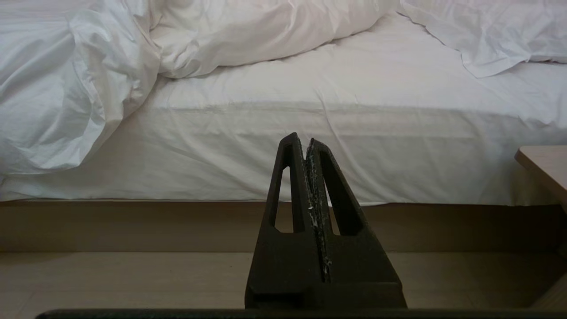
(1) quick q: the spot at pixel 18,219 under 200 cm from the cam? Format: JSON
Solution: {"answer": true}
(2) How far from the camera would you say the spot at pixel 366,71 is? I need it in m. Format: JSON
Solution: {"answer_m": 0.595}
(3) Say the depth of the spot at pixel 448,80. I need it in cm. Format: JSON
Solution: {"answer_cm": 56.4}
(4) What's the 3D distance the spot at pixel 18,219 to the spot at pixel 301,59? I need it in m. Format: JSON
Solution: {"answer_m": 0.888}
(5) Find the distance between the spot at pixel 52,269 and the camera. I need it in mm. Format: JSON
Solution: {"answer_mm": 846}
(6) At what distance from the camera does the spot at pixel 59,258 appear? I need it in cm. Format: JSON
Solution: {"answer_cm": 87.4}
